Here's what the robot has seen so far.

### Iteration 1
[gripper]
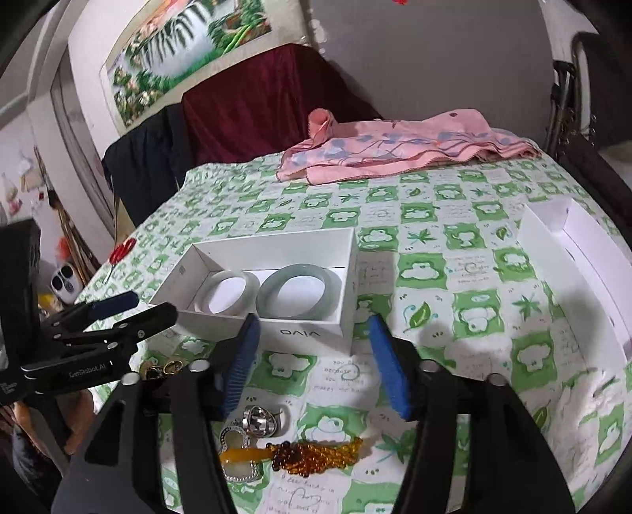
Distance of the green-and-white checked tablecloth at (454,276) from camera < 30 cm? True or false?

true

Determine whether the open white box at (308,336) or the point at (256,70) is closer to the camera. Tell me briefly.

Going with the open white box at (308,336).


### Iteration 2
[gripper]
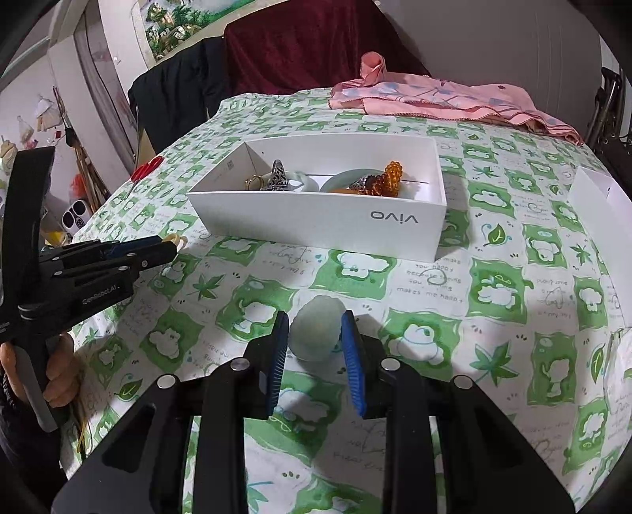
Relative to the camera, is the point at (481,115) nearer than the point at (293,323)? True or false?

false

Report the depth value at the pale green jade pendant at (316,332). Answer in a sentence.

The pale green jade pendant at (316,332) sits about 12.1 cm away.

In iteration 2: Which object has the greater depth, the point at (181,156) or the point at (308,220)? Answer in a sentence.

The point at (181,156) is the more distant one.

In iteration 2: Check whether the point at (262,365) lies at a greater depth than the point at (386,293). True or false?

false

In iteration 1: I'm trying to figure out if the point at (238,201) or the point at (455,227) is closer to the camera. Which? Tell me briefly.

Going with the point at (455,227).

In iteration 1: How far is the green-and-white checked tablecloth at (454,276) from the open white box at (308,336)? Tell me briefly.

13.3 cm

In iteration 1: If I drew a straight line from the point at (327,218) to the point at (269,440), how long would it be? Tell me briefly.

roughly 25.2 cm

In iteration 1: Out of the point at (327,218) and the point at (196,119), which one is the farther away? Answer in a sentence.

I think the point at (196,119).

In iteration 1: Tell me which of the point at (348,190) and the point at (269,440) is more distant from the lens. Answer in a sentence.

The more distant is the point at (348,190).

